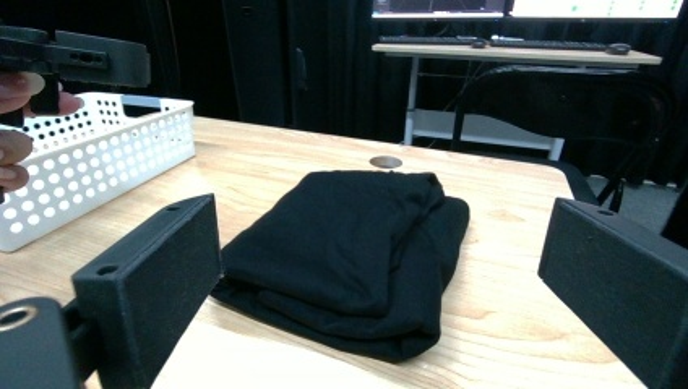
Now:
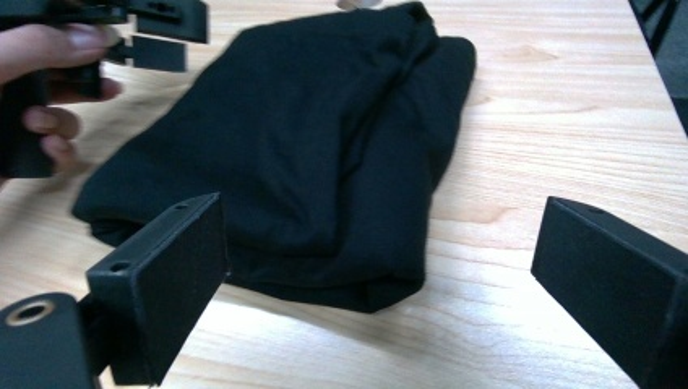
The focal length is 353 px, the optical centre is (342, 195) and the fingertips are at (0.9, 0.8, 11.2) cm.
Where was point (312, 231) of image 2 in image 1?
[372, 300]
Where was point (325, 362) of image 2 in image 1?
out of view
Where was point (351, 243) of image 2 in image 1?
[395, 309]
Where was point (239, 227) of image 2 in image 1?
[324, 294]
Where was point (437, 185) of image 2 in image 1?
[444, 290]
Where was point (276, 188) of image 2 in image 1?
[343, 274]
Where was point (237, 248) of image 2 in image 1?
[317, 309]
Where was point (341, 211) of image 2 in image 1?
[389, 291]
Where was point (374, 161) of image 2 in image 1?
[407, 265]
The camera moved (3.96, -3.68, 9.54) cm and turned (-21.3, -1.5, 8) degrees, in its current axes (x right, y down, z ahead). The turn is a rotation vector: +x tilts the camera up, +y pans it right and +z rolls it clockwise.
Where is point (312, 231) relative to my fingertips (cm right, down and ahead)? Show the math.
In image 1: (372, 300)
Lens distortion: small
Corrected for the turn = (372, 300) rotated by (21.3, 1.5, -8) degrees = (385, 161)
Shift in x = 385 - 312 = 73 px
Pixels from centre = 385 - 342 = 43 px
Depth = (focal length * move right - pixels from centre * move ahead) / shift = (353 * 3.96 - 43 * 9.54) / 73 = (1397.88 - 410.22) / 73 = 987.66 / 73 = 13.5 cm
Right of the camera = (x - centre x) * depth / focal length = (312 - 342) * 13.5 / 353 = -1.1 cm
Down from the camera = (y - centre y) * depth / focal length = (231 - 195) * 13.5 / 353 = 1.4 cm
From the fingertips = (right, down, depth) - fingertips = (-1.1, 1.4, 13.5) - (0.9, 0.8, 11.2) = (-2.0, 0.6, 2.3) cm
Between the fingers? no
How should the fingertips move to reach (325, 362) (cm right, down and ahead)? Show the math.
In image 1: out of view, so can't triangulate
Estimated depth ~ 14.2 cm
Right of the camera = (x - centre x) * depth / focal length = (325 - 342) * 14.2 / 353 = -0.7 cm
Down from the camera = (y - centre y) * depth / focal length = (362 - 195) * 14.2 / 353 = 6.7 cm
From the fingertips = (right, down, depth) - fingertips = (-0.7, 6.7, 14.2) - (0.9, 0.8, 11.2) = (-1.6, 5.9, 3.0) cm
Between the fingers? no
